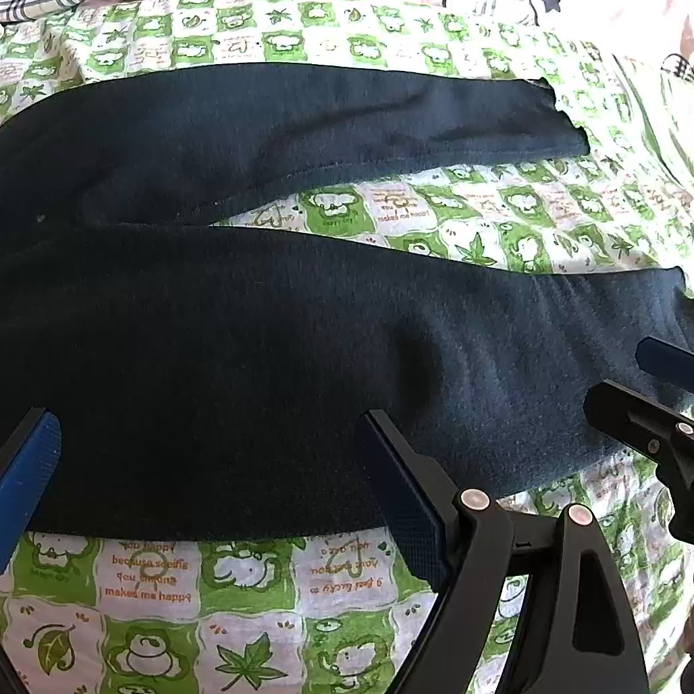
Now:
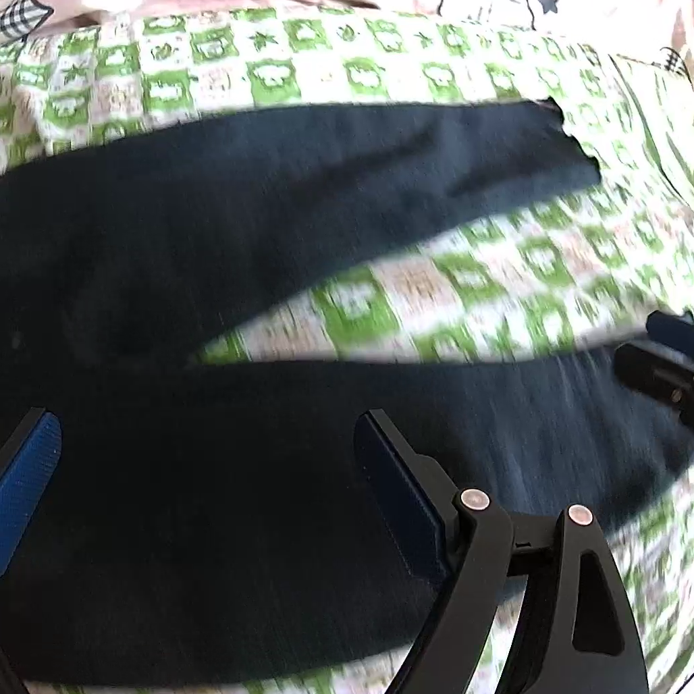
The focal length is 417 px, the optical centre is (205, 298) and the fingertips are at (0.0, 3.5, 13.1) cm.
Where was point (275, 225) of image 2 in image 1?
[272, 148]
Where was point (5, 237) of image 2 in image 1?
[44, 141]
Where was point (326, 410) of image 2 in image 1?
[300, 281]
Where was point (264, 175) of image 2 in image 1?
[267, 112]
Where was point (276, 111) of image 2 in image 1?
[282, 67]
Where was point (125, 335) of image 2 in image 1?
[133, 212]
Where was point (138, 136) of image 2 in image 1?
[165, 73]
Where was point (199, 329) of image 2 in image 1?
[196, 213]
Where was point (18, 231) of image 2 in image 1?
[56, 136]
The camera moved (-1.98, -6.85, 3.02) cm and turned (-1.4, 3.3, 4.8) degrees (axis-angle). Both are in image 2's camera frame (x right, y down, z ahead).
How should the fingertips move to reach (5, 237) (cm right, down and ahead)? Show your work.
In image 1: (44, 141)
Lens distortion: too large to triangulate
Depth ~ 21.6 cm
Right of the camera ~ -11.4 cm
Down from the camera ~ -3.5 cm
From the fingertips = (right, down, depth) - fingertips = (-11.4, -3.5, 21.6) - (0.0, 3.5, 13.1) = (-11.4, -7.0, 8.5) cm
Between the fingers? no
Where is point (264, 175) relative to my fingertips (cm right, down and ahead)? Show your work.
In image 1: (267, 112)
Lens distortion: too large to triangulate
Depth ~ 24.2 cm
Right of the camera ~ 3.5 cm
Down from the camera ~ -7.5 cm
From the fingertips = (right, down, depth) - fingertips = (3.5, -7.5, 24.2) - (0.0, 3.5, 13.1) = (3.5, -11.0, 11.1) cm
Between the fingers? no
